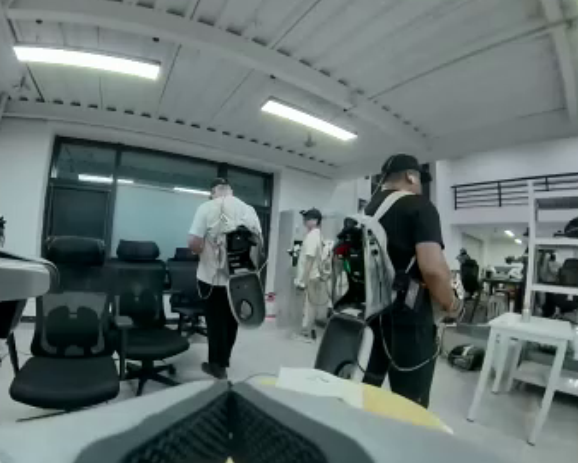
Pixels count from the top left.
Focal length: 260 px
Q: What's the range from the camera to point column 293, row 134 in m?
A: The camera is 3.80 metres from point column 293, row 134.
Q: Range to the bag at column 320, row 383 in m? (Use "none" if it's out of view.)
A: The bag at column 320, row 383 sits about 0.64 metres away.
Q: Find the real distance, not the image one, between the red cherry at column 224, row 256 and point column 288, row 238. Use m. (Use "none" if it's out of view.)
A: none
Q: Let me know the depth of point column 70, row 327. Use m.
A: Somewhere near 1.09 metres.
